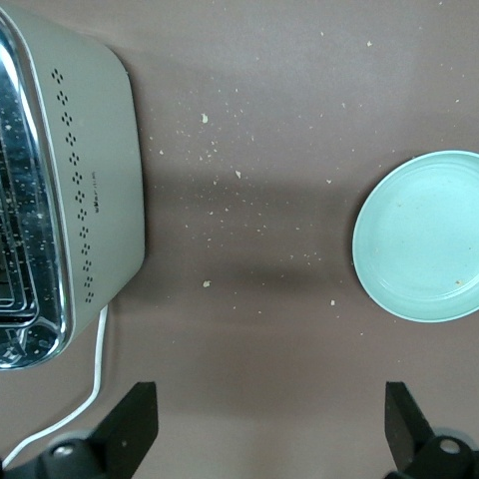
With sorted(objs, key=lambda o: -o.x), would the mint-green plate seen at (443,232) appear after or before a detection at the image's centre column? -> Before
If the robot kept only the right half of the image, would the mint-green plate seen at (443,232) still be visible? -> Yes
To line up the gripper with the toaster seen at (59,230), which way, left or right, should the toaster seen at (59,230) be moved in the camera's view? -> Right
